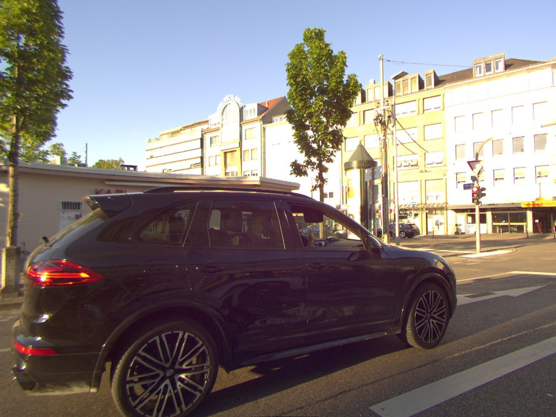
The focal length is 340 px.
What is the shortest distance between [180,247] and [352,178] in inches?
600

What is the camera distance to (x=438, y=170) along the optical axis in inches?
1541

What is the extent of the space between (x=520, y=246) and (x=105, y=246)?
20888 millimetres

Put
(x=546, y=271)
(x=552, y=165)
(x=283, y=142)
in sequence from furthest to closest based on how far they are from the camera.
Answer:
(x=283, y=142), (x=552, y=165), (x=546, y=271)

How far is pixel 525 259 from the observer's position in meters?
12.4

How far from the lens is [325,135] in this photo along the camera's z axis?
11691mm

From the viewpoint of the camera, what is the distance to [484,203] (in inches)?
1370

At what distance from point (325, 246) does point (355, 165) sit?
45.9 feet

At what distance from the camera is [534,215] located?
123 ft

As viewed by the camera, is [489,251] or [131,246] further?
[489,251]

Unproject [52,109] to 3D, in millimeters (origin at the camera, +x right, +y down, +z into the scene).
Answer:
(-5895, -2485, 9163)

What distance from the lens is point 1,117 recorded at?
7.96m

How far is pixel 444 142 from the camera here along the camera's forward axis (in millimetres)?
38794

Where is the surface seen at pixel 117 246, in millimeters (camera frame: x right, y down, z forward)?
(-1116, 258, 2422)

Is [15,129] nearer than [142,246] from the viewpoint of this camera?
No

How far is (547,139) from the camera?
3313 cm

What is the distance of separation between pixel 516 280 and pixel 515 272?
1.34 metres

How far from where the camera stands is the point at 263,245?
9.74 feet

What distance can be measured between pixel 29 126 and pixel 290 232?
8184 millimetres

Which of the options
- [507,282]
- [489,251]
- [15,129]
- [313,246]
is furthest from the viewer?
[489,251]

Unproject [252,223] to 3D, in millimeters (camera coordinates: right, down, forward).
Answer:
(-215, 125, 2945)

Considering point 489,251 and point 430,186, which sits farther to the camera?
point 430,186

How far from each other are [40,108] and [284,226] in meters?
6.82
